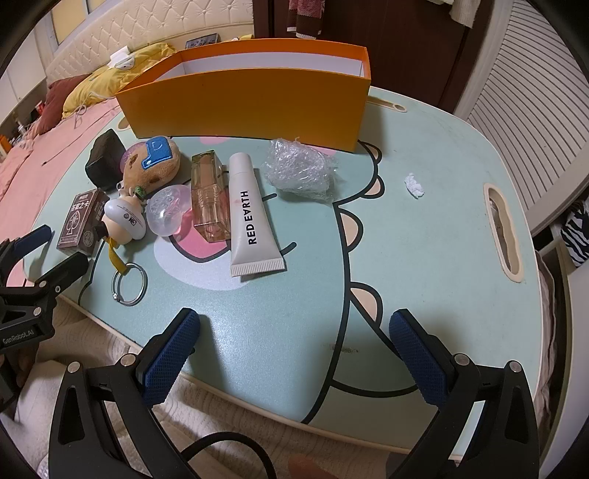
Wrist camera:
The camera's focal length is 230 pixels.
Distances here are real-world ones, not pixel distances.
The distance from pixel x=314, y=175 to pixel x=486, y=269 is 146mm.
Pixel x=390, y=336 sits 106mm from the camera.
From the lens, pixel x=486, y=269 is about 126mm away.
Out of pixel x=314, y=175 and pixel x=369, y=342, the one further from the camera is pixel x=314, y=175.
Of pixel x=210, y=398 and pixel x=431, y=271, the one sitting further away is pixel x=431, y=271.
